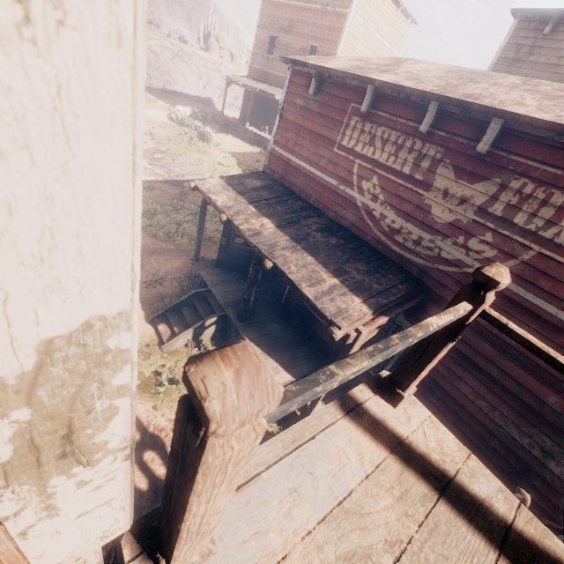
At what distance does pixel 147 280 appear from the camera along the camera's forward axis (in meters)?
9.52

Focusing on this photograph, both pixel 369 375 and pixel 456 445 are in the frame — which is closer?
pixel 456 445

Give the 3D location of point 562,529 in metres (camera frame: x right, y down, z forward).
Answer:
(2.96, 2.61, 2.97)

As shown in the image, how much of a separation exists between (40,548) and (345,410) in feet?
5.20

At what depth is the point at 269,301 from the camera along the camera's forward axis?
29.4 ft

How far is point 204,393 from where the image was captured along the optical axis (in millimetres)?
486

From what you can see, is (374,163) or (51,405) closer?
(51,405)

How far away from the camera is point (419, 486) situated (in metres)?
1.64

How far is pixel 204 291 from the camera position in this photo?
8641mm

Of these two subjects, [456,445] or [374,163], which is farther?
[374,163]

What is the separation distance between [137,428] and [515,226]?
784 cm

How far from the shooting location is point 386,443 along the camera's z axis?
5.91ft

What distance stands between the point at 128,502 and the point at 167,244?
38.6 feet

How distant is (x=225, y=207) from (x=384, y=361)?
6242 millimetres

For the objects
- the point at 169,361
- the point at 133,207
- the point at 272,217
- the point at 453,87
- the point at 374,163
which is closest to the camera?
the point at 133,207

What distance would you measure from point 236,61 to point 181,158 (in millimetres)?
37563

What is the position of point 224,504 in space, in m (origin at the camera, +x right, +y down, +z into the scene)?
(-0.17, 0.64, 0.81)

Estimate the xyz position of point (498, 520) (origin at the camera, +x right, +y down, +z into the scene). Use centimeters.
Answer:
(124, 137, 162)

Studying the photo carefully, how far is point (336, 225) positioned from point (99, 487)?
6.69 meters

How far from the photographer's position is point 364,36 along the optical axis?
61.5 ft

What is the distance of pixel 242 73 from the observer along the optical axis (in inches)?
1565

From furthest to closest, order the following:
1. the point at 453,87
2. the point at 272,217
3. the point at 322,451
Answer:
the point at 272,217 > the point at 453,87 > the point at 322,451

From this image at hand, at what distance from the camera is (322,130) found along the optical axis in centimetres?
702
